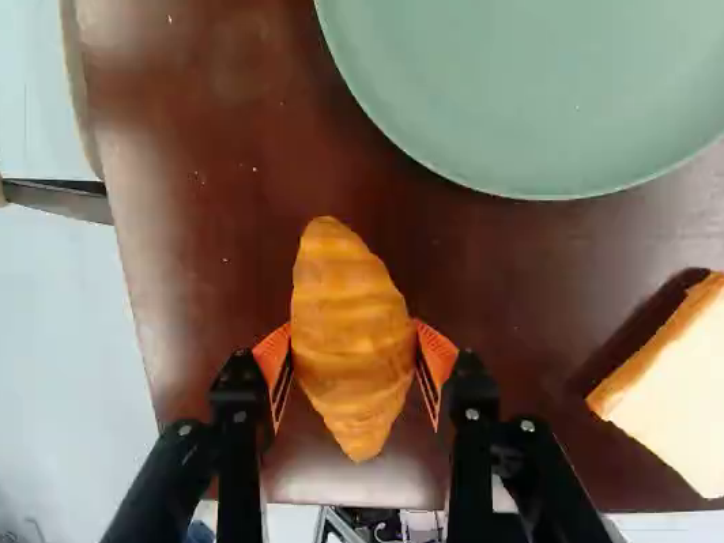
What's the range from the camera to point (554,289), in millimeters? 203 mm.
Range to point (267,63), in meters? 0.183 m.
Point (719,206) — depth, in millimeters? 189 mm.
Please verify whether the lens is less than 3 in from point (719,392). No.
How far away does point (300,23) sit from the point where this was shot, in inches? 7.0 in.
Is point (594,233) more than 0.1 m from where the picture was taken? Yes.
